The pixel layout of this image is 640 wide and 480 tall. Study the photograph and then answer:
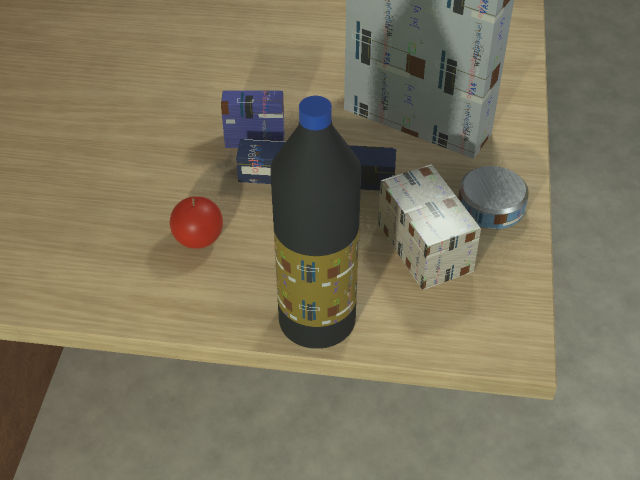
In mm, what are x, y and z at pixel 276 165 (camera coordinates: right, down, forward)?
(-42, -71, 936)

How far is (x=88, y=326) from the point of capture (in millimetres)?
1113

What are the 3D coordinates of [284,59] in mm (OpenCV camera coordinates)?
(-52, -266, 1445)

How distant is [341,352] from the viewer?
108.7cm

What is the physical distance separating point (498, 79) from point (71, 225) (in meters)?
0.569

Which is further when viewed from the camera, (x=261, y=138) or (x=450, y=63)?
(x=261, y=138)

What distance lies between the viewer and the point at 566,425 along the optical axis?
1932 millimetres

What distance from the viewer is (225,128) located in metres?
1.288

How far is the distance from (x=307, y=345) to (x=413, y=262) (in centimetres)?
16.3

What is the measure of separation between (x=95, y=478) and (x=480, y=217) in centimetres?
102.4

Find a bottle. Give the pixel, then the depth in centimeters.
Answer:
[316, 229], 94.8 centimeters

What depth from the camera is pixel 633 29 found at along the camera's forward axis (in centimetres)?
281.8

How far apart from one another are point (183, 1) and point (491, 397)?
3.247 ft

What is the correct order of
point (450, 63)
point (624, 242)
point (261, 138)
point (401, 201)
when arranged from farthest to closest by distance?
point (624, 242) → point (261, 138) → point (450, 63) → point (401, 201)

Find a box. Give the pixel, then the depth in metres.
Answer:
(428, 226), 1.111 metres

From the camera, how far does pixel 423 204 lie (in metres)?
1.134

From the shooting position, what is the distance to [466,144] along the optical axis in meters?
1.287

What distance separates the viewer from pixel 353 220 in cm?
96.7

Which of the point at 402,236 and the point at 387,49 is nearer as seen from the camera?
the point at 402,236
